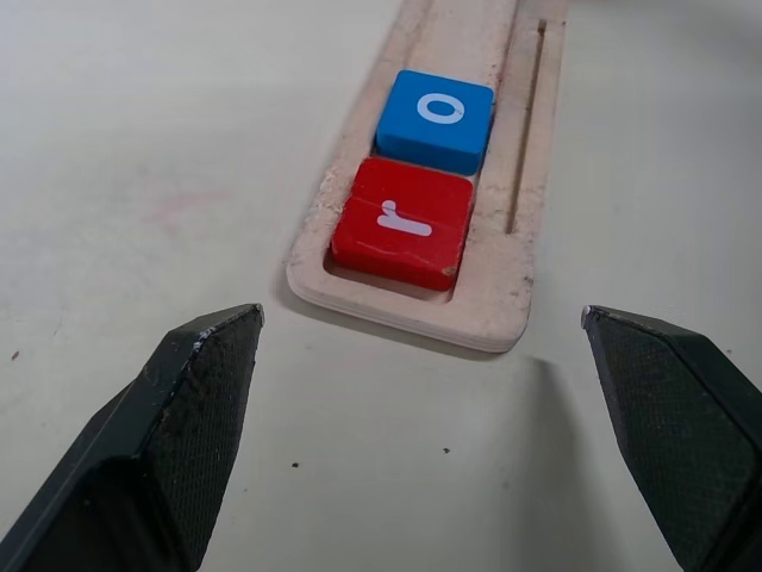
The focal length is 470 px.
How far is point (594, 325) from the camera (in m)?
0.097
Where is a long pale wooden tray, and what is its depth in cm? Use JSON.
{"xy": [501, 44], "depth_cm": 17.3}
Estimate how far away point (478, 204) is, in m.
0.129
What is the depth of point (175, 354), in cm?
7.2
